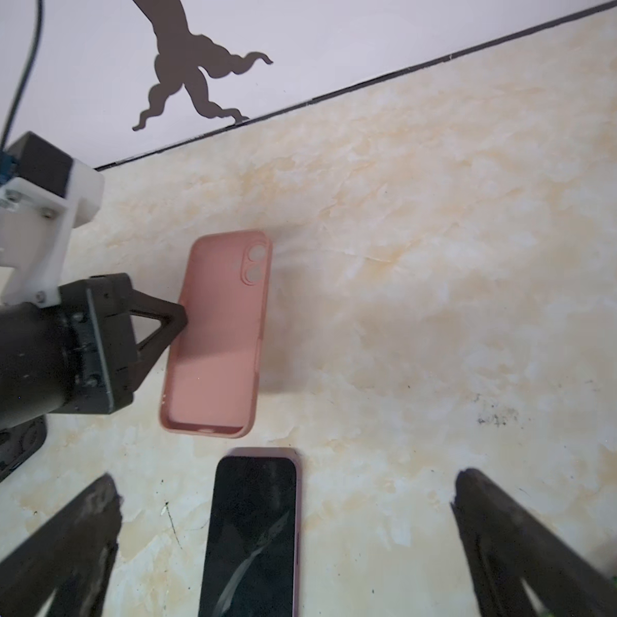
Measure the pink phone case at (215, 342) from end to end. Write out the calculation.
Actual size ≈ 15.0 cm
Opposite edges: (205, 434), (227, 233)
Apparent size = √((227 - 205)² + (434 - 233)²) = 202 px
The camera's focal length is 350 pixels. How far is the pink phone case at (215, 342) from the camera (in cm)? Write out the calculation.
Depth = focal length · actual size / apparent size = 350 · 15.0 / 202 = 26.0 cm
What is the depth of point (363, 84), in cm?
49.4
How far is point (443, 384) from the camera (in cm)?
26.5
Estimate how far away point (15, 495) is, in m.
0.343
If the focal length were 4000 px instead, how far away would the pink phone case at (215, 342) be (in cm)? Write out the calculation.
Depth = focal length · actual size / apparent size = 4000 · 15.0 / 202 = 297.0 cm
